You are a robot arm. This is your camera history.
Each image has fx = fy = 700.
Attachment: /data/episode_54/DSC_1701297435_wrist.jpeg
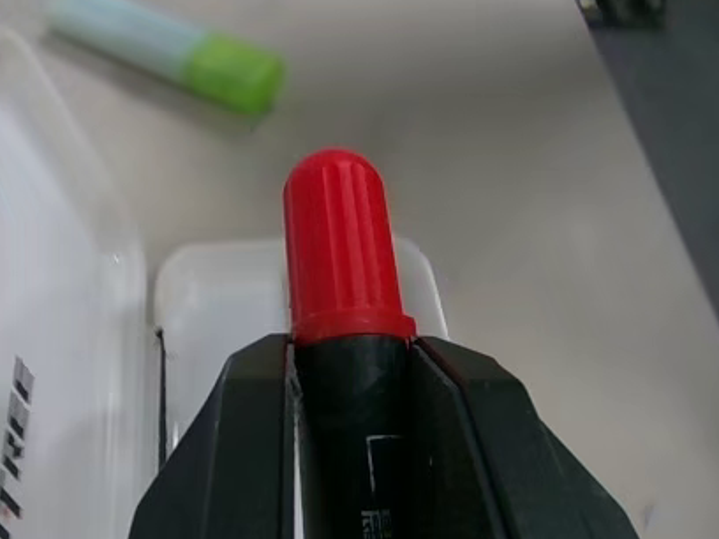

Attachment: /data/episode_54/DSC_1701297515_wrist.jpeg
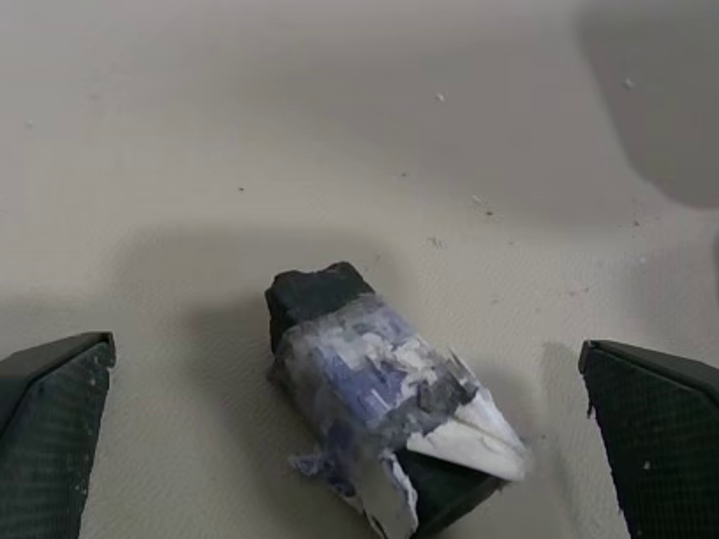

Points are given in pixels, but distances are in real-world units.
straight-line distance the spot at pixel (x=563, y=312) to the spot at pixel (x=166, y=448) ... 0.073 m
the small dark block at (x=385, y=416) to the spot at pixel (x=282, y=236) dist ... 0.046 m
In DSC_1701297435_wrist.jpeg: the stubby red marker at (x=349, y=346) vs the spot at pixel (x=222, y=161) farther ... the spot at pixel (x=222, y=161)
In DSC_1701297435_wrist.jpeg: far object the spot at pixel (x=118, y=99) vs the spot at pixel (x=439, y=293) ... the spot at pixel (x=118, y=99)
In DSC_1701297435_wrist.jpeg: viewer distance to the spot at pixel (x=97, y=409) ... 0.206 m
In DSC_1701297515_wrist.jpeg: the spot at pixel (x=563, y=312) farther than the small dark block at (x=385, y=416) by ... 0.035 m
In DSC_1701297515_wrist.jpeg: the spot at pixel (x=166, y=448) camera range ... 0.098 m
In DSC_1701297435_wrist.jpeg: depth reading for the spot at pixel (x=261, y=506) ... 0.061 m
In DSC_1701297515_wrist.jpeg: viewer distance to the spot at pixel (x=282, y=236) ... 0.127 m
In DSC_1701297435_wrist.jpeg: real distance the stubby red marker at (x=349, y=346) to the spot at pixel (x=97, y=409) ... 0.140 m
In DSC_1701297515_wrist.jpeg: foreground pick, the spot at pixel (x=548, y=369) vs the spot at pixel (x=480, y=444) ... the spot at pixel (x=480, y=444)
